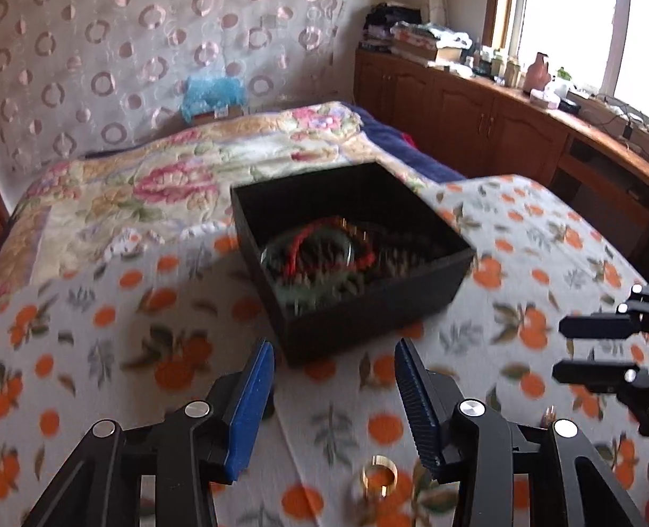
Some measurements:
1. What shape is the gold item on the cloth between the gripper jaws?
It is ring-shaped, a round band with an open middle.
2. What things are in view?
In view are an open box of jewelry, a gold ring, printed cloths, black gripper jaws, wooden cabinets, a cluttered countertop, a blue plastic bag and a window.
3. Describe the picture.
Black gripper jaws reach over a fruit-print cloth holding a gold ring and an open black box of jewelry, with floral bedding, wooden cabinets and a bright window behind.
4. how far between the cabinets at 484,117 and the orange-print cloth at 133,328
154.5 cm
